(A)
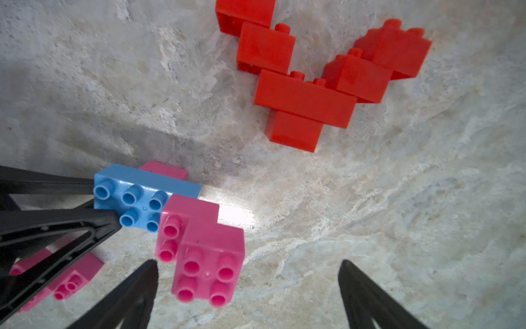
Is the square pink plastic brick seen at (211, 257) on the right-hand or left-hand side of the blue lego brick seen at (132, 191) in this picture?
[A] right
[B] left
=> A
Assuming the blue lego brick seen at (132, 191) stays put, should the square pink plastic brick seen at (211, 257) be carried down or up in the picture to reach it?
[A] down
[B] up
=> B
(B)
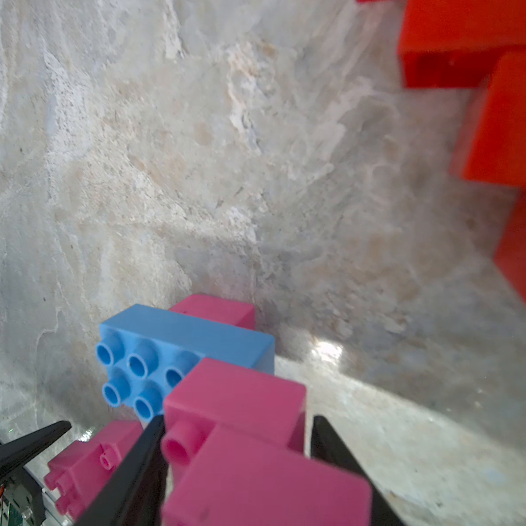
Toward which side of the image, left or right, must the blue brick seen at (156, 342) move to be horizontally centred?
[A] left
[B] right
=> B
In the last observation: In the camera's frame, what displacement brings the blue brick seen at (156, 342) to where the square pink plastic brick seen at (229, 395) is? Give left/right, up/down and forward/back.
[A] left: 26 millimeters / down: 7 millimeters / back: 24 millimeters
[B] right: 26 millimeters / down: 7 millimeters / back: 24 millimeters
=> B
